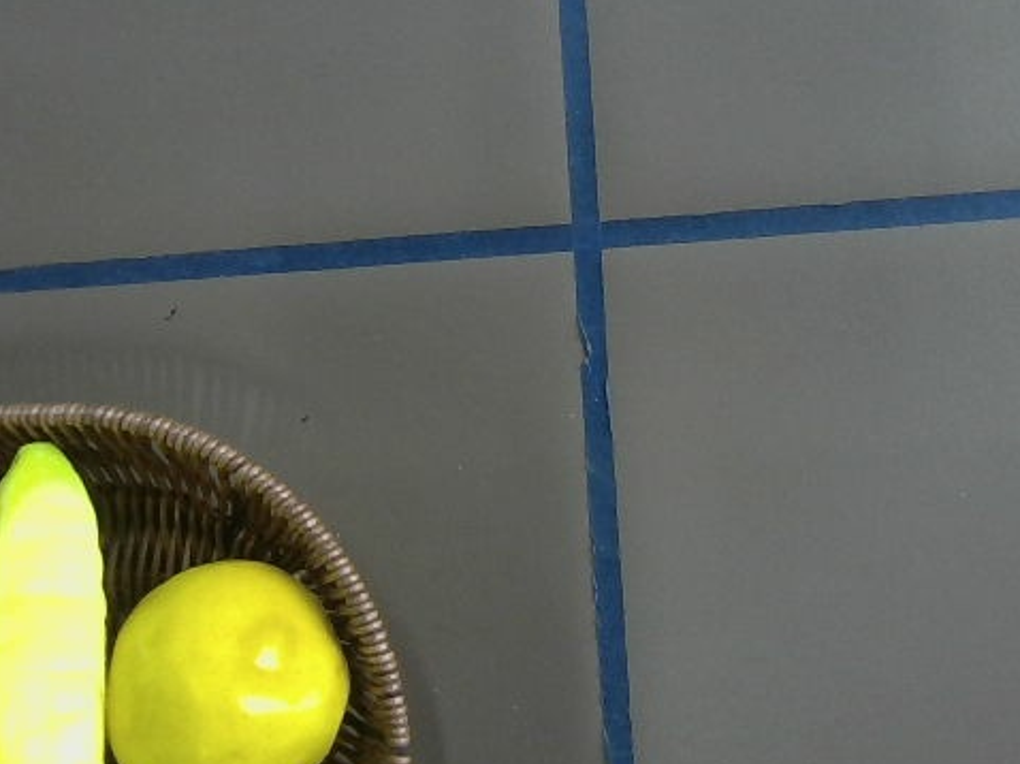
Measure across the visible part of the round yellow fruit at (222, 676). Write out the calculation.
Physical size: about 7.0 cm
Edge pixels: (109, 676), (348, 676)
Size in the image = 348 - 109 = 239 px
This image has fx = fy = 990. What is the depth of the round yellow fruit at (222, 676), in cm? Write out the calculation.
Depth = focal length * physical size / size in the image = 990 * 7.0 / 239 = 29.0 cm
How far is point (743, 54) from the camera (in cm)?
35.0
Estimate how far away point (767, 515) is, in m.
0.346
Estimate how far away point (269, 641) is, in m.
0.300
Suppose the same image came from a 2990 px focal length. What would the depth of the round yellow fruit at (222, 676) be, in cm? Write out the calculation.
Depth = focal length * physical size / size in the image = 2990 * 7.0 / 239 = 87.6 cm
